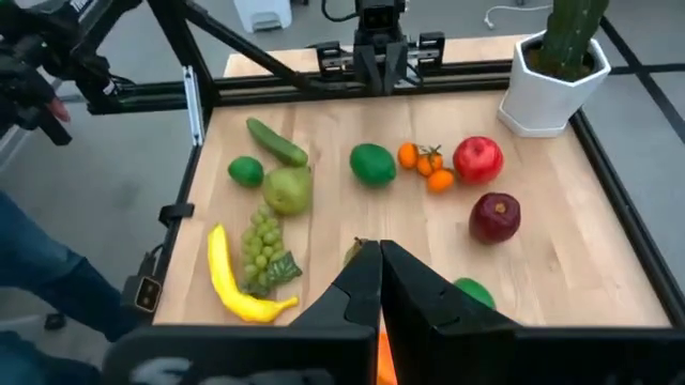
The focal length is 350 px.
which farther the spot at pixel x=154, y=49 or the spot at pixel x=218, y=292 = spot at pixel x=154, y=49
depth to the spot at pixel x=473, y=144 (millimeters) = 551
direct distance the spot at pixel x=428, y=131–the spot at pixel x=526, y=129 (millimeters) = 174
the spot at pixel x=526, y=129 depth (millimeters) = 629
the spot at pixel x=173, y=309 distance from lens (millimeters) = 515
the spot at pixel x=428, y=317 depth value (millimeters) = 61
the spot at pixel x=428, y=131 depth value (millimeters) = 671
